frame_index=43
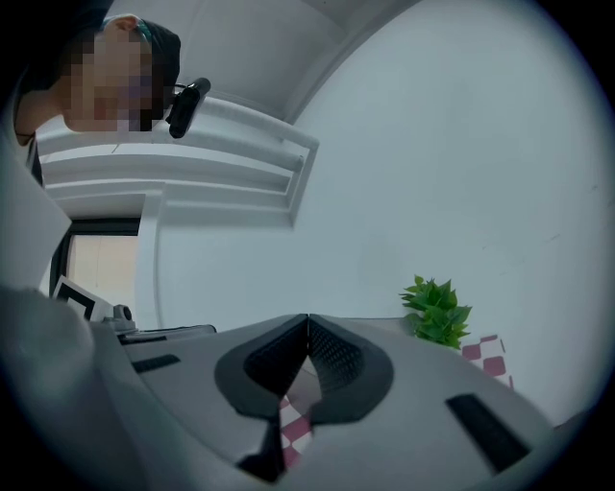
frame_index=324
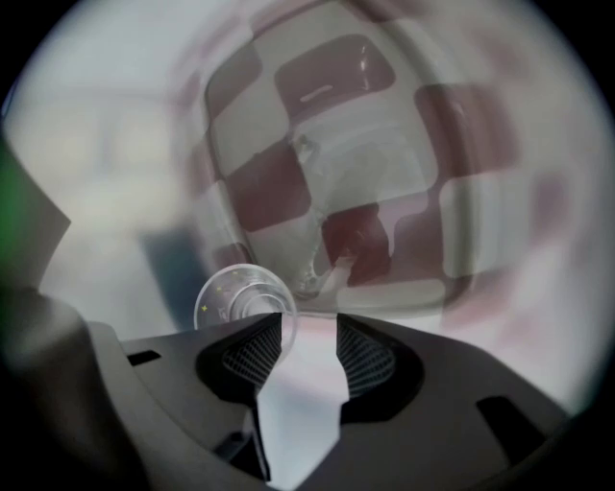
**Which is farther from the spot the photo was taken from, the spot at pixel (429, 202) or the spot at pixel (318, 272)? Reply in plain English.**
The spot at pixel (318, 272), it's more distant.

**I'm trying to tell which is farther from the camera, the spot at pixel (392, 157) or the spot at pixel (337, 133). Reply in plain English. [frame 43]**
The spot at pixel (337, 133), by depth.

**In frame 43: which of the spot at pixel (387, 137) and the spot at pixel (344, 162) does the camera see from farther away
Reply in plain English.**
the spot at pixel (344, 162)

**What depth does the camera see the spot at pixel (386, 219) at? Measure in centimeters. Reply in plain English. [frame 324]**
I'd estimate 9.2 cm.

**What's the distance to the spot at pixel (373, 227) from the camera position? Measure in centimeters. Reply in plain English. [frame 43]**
The camera is 62.7 cm from the spot at pixel (373, 227).

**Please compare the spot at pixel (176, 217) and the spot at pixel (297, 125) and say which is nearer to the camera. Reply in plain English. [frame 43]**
It's the spot at pixel (176, 217).

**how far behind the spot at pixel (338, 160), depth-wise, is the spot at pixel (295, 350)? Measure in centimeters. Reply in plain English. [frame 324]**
My estimate is 9.9 cm.

